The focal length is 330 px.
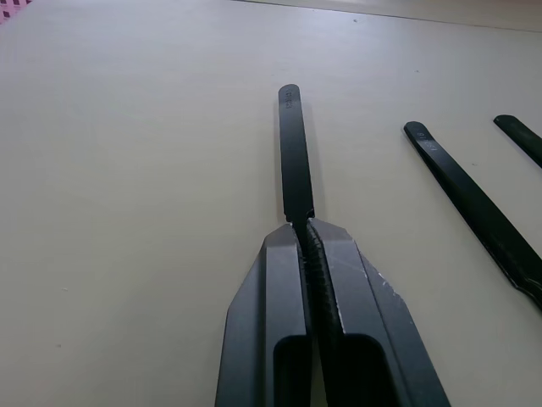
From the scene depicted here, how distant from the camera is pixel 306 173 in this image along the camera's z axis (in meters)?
0.121

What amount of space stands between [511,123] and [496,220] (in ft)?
0.217

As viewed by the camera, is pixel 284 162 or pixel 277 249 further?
pixel 284 162

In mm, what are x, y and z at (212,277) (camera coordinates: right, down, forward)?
(-15, 20, 88)

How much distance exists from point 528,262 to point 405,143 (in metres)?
0.059

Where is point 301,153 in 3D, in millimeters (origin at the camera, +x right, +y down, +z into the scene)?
(11, -18, 124)

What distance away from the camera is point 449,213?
0.111 m

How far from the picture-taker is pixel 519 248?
0.098 metres

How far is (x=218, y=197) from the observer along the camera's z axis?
0.354ft

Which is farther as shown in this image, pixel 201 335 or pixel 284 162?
pixel 284 162

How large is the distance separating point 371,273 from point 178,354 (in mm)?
46

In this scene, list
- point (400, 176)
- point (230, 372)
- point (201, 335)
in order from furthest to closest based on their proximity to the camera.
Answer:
point (400, 176)
point (201, 335)
point (230, 372)

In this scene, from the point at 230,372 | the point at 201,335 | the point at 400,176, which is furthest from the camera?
the point at 400,176

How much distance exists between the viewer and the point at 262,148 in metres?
0.124

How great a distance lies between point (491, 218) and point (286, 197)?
0.066 meters

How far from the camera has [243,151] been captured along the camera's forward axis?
4.78 inches

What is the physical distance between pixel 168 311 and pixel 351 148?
3.37 inches

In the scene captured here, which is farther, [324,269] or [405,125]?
[405,125]

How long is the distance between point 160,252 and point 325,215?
5.4cm

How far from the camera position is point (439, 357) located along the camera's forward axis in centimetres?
7.7

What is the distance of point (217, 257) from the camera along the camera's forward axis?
0.303 feet

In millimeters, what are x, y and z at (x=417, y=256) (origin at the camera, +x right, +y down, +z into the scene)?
(43, 16, 98)

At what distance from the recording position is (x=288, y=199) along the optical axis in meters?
0.113
